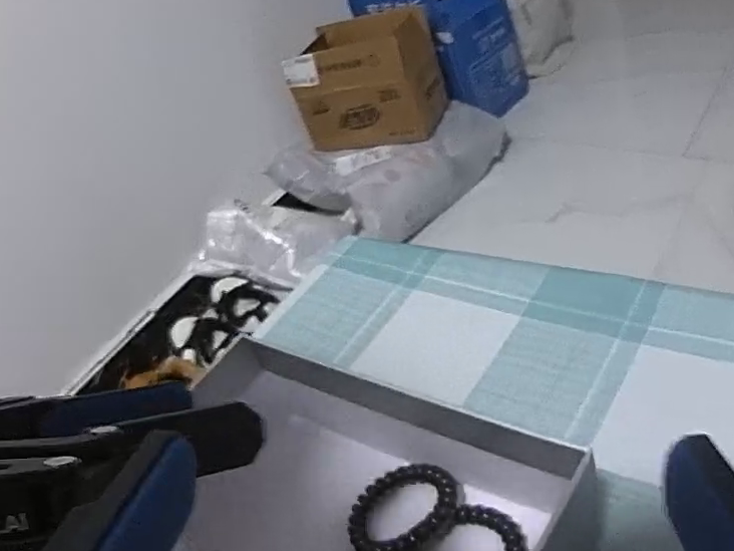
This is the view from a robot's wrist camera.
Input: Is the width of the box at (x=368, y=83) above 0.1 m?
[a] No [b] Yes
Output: [b] Yes
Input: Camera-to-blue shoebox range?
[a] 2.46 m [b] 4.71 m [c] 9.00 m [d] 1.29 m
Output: [d] 1.29 m
